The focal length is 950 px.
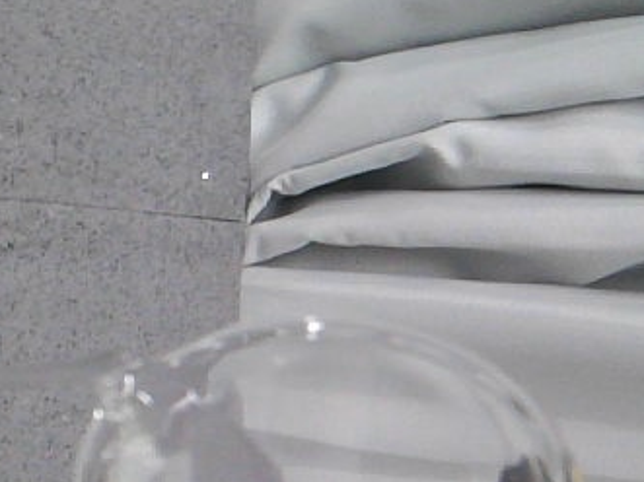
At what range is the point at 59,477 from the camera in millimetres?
447

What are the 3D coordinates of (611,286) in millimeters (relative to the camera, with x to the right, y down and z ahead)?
(155, 24, 507)

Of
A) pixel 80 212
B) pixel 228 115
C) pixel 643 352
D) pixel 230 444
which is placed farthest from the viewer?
pixel 228 115

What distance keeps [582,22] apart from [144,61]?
0.772ft

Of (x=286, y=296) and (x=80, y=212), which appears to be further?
(x=286, y=296)

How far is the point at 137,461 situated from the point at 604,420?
460mm

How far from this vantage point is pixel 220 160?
1.861 feet

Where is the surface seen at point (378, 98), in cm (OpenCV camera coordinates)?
(3.3, -8.2, 55.2)

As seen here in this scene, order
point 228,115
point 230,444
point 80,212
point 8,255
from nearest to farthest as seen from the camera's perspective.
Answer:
point 230,444 < point 8,255 < point 80,212 < point 228,115

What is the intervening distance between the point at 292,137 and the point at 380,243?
0.300ft

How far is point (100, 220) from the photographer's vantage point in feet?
1.54

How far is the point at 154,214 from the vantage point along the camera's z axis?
50.9cm

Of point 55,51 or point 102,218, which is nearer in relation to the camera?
point 55,51

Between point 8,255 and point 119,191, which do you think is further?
point 119,191

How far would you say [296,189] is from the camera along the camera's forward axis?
57.6cm

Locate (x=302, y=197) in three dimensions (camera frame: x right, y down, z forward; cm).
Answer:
(-1.2, -2.7, 58.3)

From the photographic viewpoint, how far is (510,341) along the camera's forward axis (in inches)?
20.50

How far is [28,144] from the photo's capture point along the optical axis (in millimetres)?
422

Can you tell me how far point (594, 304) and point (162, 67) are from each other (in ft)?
0.85

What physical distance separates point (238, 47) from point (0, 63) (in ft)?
0.65

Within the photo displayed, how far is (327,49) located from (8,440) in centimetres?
30.1

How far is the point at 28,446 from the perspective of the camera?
42.7 cm

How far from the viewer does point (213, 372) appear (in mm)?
110
